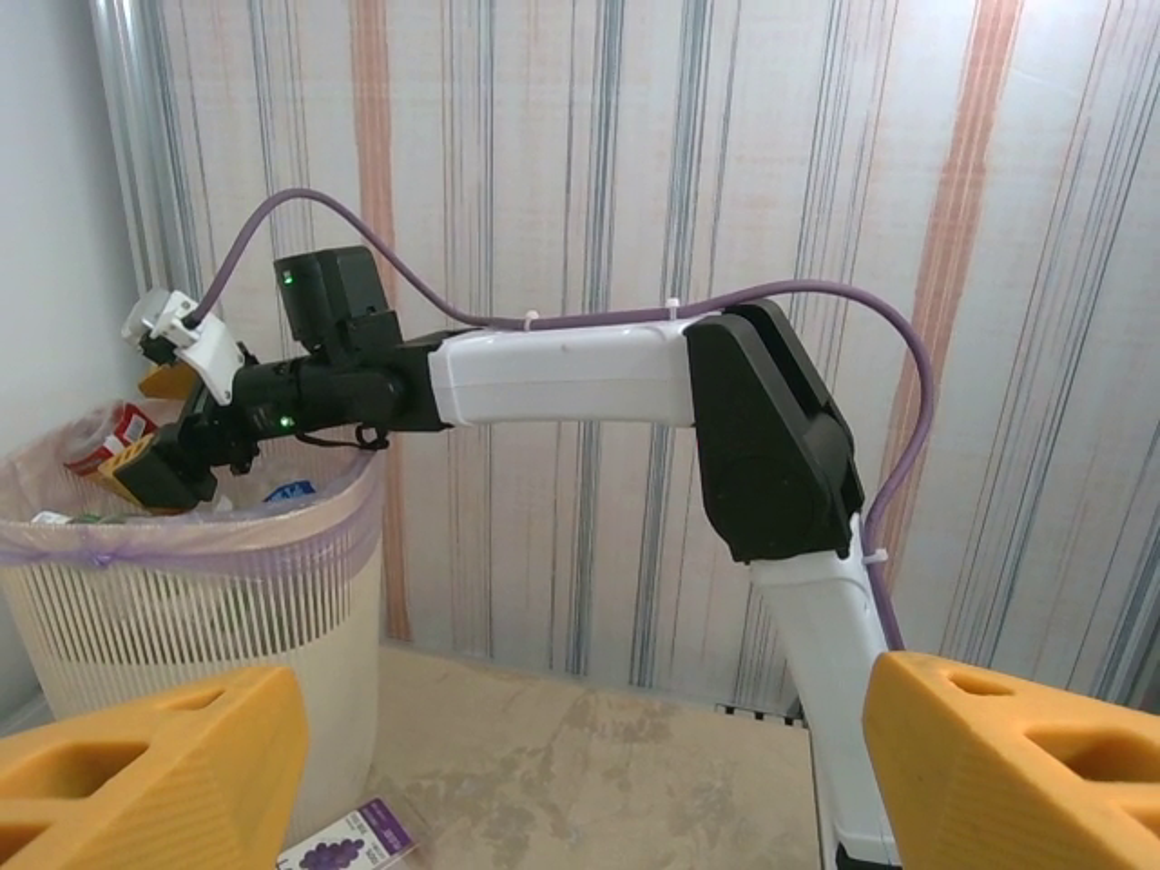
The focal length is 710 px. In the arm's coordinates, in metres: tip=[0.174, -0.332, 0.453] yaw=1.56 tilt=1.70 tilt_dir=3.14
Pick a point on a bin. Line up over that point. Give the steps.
Bin: pixel (147, 606)
Where the gripper would land: below the picture
Gap right in the picture ≈ -0.261 m
Gap up in the picture ≈ 0.295 m
Picture right, in the arm's axes = (cos(yaw), sin(yaw)) = (cos(1.56), sin(1.56)) = (0.011, 1.000)
Picture up, in the arm's axes = (-sin(yaw), cos(yaw)) = (-1.000, 0.011)
Move = gap right × picture right + gap up × picture up = -0.261 × (0.011, 1.000) + 0.295 × (-1.000, 0.011) = (-0.298, -0.258) m
Goal = tip + move = (0.174, -0.332) + (-0.298, -0.258) = (-0.124, -0.590) m
Length of the move = √((-0.298)² + (-0.258)²) = 0.394 m
Lined up to begin with (within 0.02 m)? 0.394 ≥ 0.02, so no
